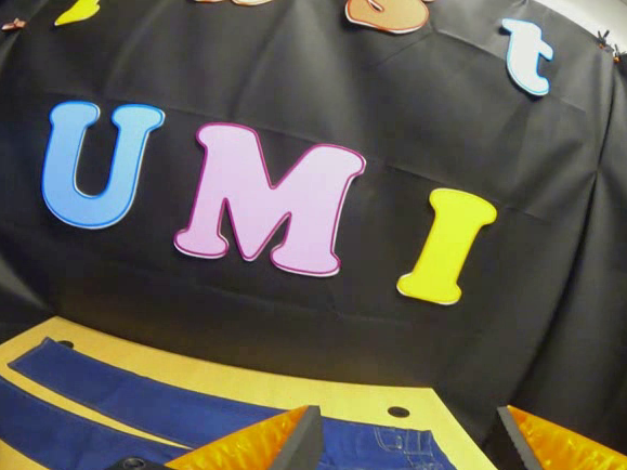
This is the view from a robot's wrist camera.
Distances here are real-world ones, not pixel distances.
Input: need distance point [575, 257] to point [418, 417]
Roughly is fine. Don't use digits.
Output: Sixty-four centimetres
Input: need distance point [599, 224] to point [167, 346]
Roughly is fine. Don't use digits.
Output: One hundred sixteen centimetres
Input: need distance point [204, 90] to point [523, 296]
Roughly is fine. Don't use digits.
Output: Ninety-four centimetres
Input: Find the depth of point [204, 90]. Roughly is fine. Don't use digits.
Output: Sixty-three centimetres
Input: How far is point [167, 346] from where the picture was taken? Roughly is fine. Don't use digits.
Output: Seventy-seven centimetres
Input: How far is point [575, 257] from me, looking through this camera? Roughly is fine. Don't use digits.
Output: Seventy-four centimetres
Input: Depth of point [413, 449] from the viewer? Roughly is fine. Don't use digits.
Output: Fifty-four centimetres
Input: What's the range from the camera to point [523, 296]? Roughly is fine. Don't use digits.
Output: Seventy-seven centimetres
